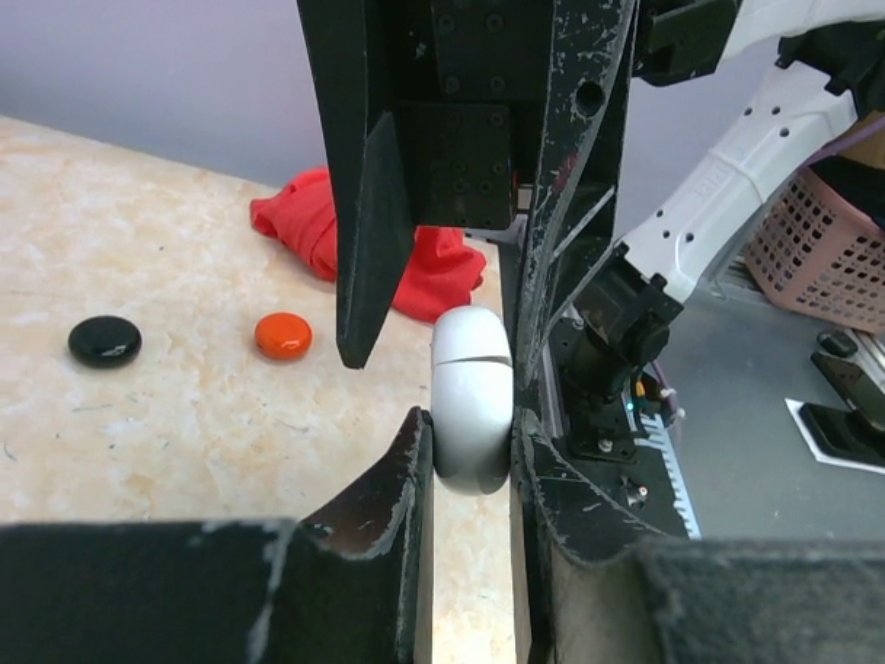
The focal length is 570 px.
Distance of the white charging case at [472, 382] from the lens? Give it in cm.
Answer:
13.0 cm.
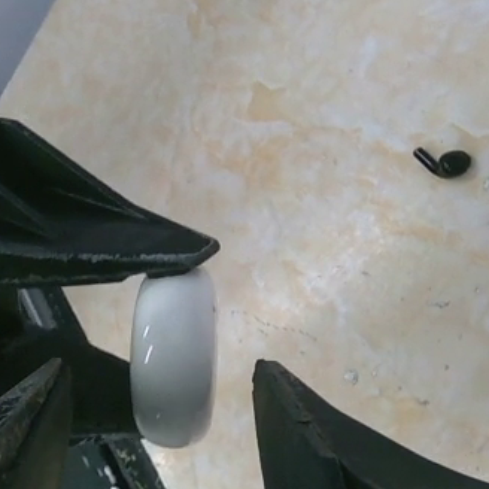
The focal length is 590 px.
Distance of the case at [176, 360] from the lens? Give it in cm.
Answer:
13.6 cm.
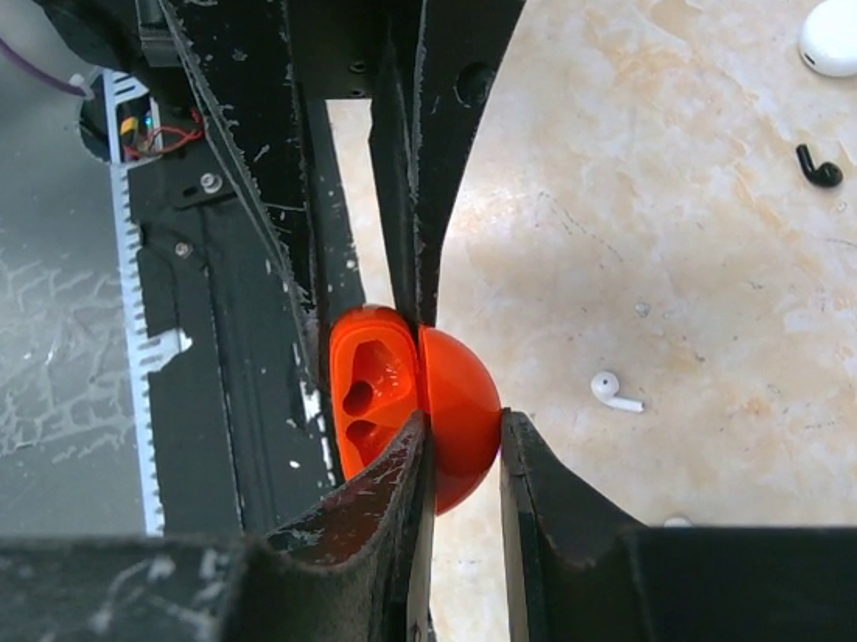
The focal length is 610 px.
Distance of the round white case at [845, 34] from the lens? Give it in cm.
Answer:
35.4 cm.
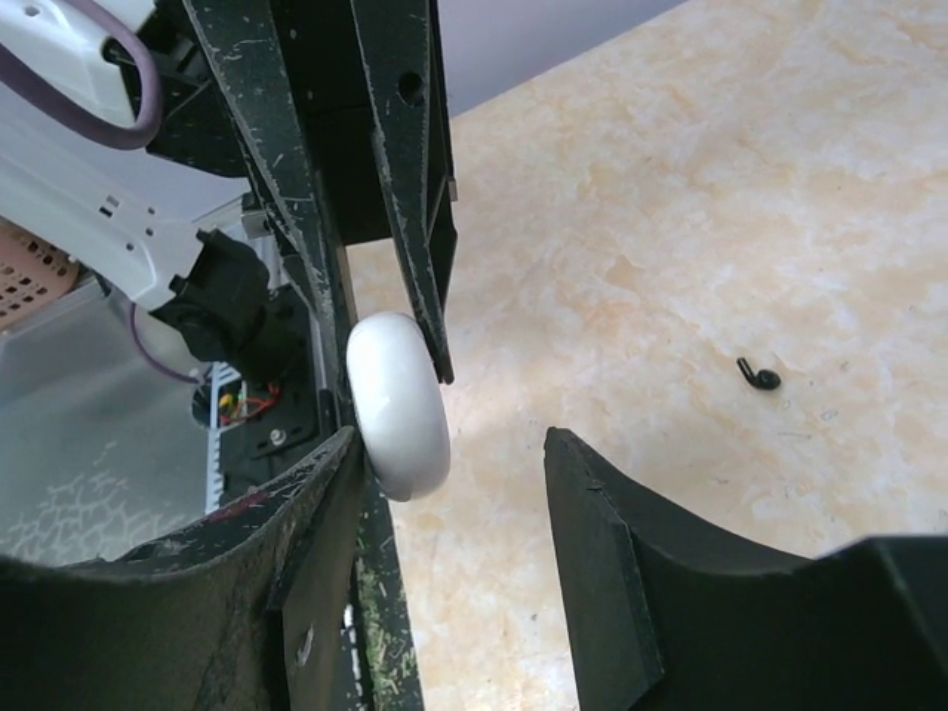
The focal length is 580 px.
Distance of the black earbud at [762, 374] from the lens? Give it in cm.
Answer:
39.1 cm.
